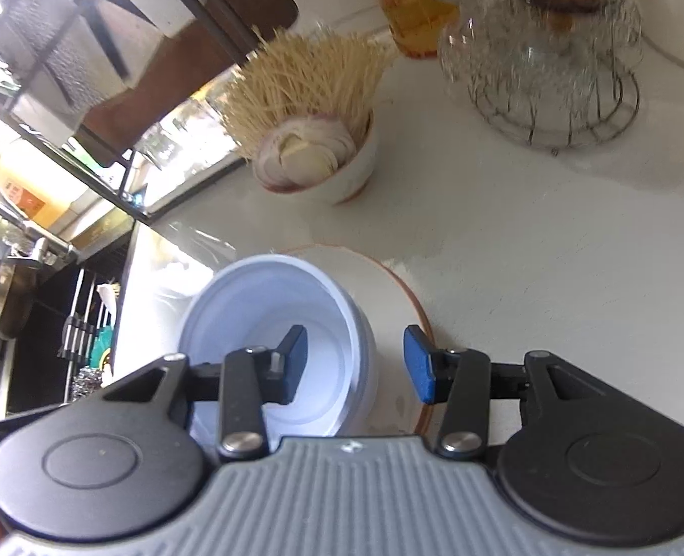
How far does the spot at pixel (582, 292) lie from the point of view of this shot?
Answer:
It's 21.8 cm away.
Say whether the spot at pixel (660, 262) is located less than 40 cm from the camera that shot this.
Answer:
yes
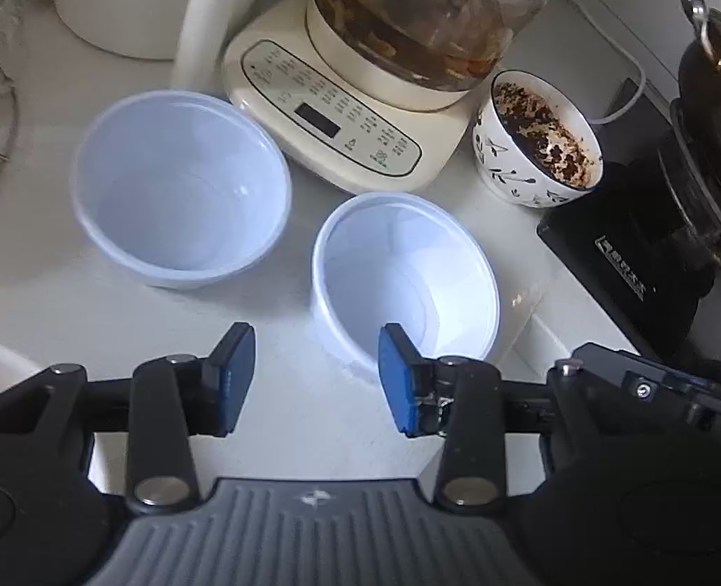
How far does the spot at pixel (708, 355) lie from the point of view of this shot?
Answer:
It's 48.6 cm away.
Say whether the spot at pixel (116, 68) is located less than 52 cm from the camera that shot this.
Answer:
yes
